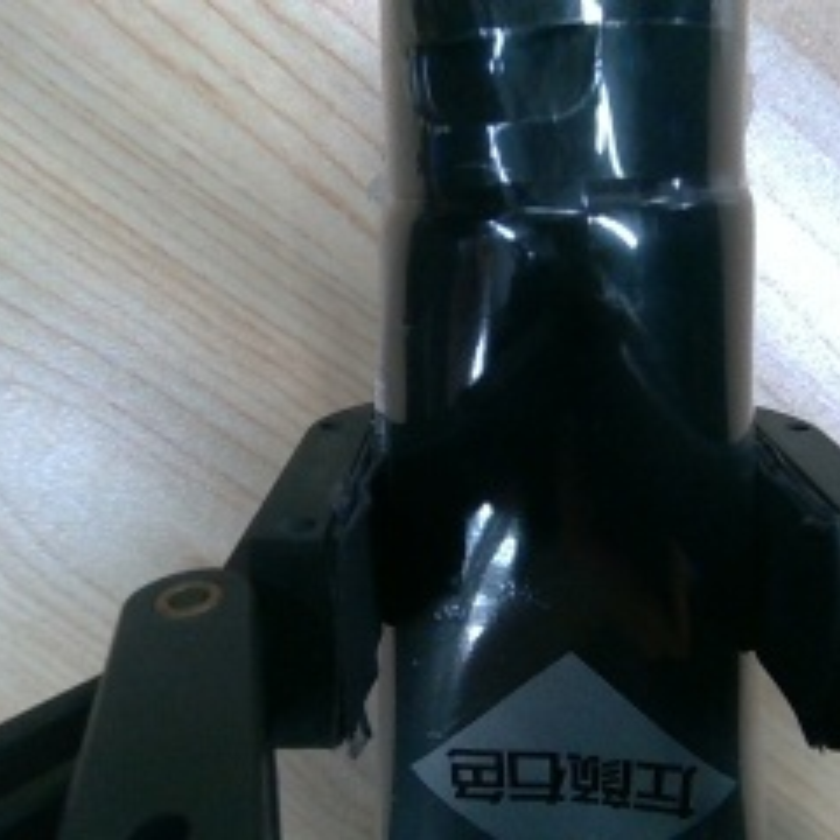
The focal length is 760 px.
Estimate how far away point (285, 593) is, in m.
0.071
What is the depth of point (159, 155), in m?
0.106
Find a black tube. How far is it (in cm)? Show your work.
Location: (561, 404)
Endpoints: (383, 420), (750, 420)
Size in pixels = 750 - 383 = 367 px
Physical size ≈ 3.9 cm
Distance = focal length * physical size / size in pixels = 760 * 3.9 / 367 = 8.1 cm
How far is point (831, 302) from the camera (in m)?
0.105
